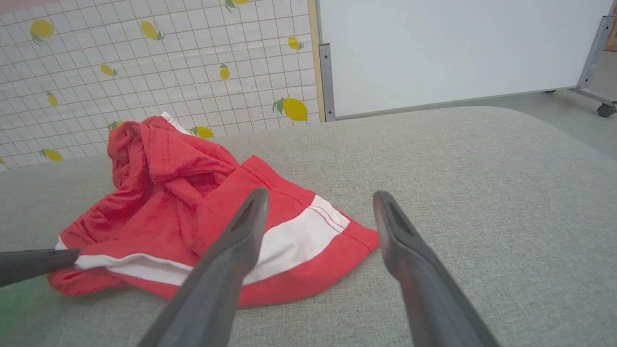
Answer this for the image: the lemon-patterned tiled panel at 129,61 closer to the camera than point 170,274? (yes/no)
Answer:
no
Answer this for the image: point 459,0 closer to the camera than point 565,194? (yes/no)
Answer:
no
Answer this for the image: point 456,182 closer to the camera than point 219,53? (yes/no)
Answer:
yes
